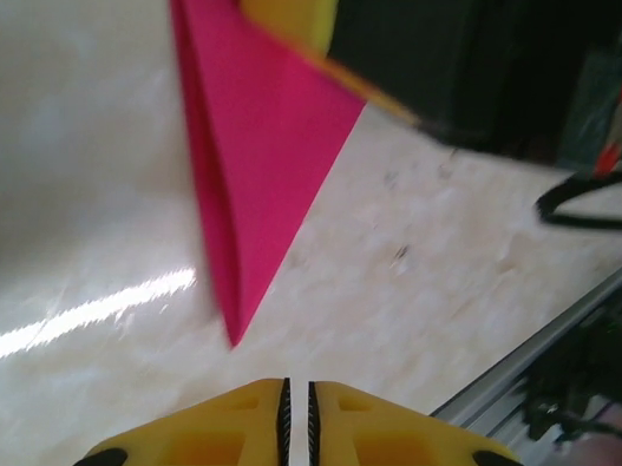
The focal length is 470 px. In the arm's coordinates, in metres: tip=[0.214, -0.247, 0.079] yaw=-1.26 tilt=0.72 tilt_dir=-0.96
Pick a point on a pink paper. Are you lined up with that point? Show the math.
Pink paper: at (269, 122)
Going straight down, the gripper lands at: (161, 299)
Offset right in the image ≈ 0.040 m
Offset up in the image ≈ 0.053 m
Image right, in the arm's axes = (cos(yaw), sin(yaw)) = (cos(-1.26), sin(-1.26)) = (0.306, -0.952)
Image up, in the arm's axes = (-sin(yaw), cos(yaw)) = (0.952, 0.306)
Move = offset right × image right + offset up × image up = 0.040 × (0.306, -0.952) + 0.053 × (0.952, 0.306) = (0.063, -0.022) m
Goal = tip + move = (0.214, -0.247) + (0.063, -0.022) = (0.277, -0.269) m
Distance to move = √(0.063² + (-0.022)²) = 0.067 m
Lined up (within 0.02 m)? 0.067 ≥ 0.02, so no
